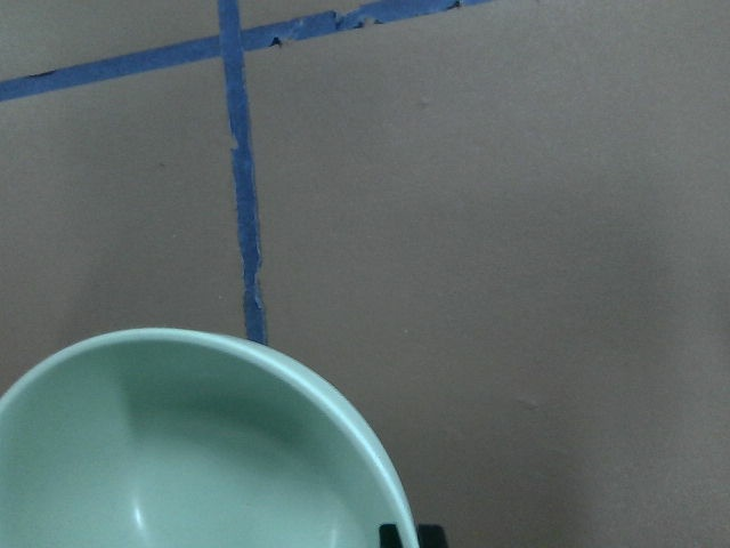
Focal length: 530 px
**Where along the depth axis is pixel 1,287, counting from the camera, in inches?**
~9.7 in

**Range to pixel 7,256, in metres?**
~0.247 m

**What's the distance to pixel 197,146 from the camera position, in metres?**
~0.233 m

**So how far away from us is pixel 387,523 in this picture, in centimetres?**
~17.3 cm

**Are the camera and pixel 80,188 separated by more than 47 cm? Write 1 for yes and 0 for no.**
0

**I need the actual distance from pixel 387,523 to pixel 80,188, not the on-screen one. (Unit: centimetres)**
~19.6 cm

